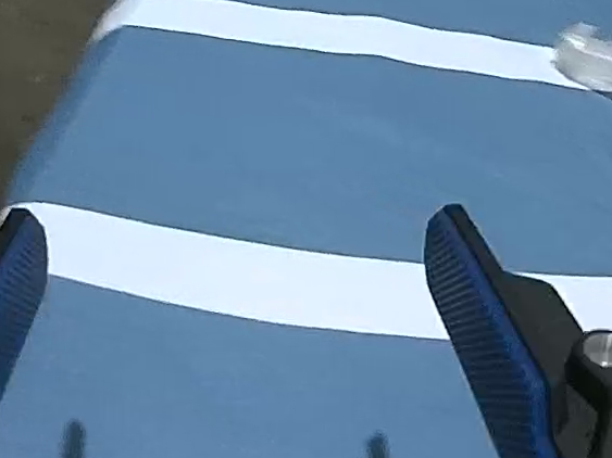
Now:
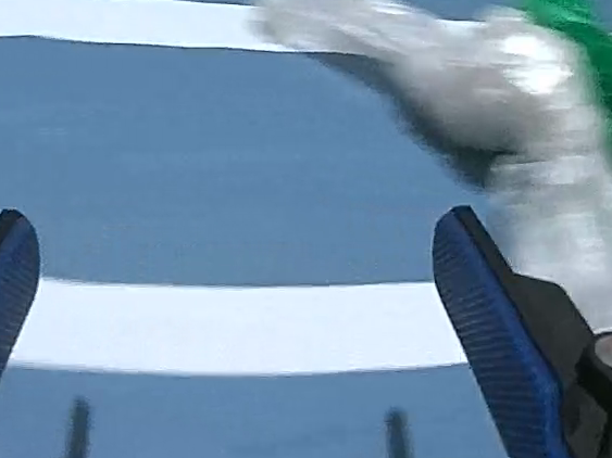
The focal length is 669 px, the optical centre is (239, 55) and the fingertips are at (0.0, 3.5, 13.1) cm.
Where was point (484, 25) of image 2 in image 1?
out of view
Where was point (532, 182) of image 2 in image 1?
out of view
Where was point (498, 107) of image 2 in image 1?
out of view
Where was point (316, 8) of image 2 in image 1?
[610, 52]
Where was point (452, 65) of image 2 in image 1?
out of view
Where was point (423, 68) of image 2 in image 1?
out of view
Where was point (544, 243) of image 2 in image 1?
out of view
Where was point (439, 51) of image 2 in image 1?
out of view
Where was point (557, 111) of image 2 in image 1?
out of view
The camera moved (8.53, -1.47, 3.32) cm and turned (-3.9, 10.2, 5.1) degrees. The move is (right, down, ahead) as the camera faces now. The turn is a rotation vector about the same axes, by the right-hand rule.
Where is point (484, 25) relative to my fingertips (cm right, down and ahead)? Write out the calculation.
Match in image 1: out of view, so can't triangulate
Depth by eye ≈ 21.9 cm
Right of the camera ≈ 8.4 cm
Down from the camera ≈ -1.0 cm
From the fingertips = (right, down, depth) − fingertips = (8.4, -1.0, 21.9) − (0.0, 3.5, 13.1) = (8.4, -4.5, 8.8) cm
Between the fingers? no
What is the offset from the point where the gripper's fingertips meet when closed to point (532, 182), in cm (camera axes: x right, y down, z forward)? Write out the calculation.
Match in image 1: out of view, so can't triangulate
Depth by eye ≈ 18.9 cm
Right of the camera ≈ 9.0 cm
Down from the camera ≈ 3.9 cm
From the fingertips = (right, down, depth) − fingertips = (9.0, 3.9, 18.9) − (0.0, 3.5, 13.1) = (9.0, 0.4, 5.8) cm
Between the fingers? no
